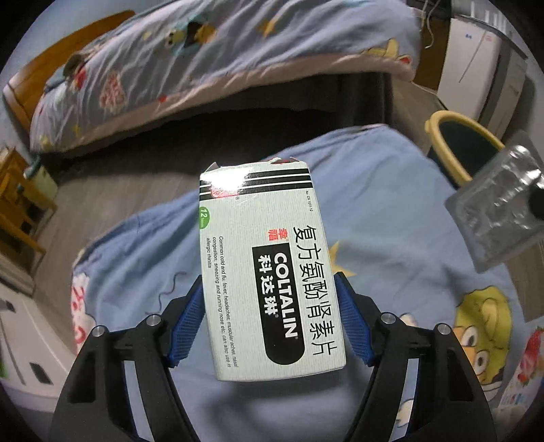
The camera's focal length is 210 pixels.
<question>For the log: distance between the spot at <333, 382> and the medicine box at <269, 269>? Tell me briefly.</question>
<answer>10.9 cm or so.</answer>
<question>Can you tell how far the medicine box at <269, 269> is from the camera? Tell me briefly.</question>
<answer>10.5 cm from the camera.</answer>
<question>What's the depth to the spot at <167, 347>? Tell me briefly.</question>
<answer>The camera is 6.0 cm from the spot at <167, 347>.</answer>
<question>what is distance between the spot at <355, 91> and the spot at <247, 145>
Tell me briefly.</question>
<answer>Around 36.5 cm, point to point.</answer>
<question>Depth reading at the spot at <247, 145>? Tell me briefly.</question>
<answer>Roughly 61.3 cm from the viewpoint.</answer>
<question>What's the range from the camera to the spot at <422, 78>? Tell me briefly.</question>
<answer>Approximately 81.0 cm.</answer>
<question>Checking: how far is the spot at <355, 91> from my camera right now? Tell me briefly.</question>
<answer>The camera is 35.3 cm from the spot at <355, 91>.</answer>
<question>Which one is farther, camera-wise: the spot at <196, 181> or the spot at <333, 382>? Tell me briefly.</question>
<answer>The spot at <196, 181> is further away.</answer>
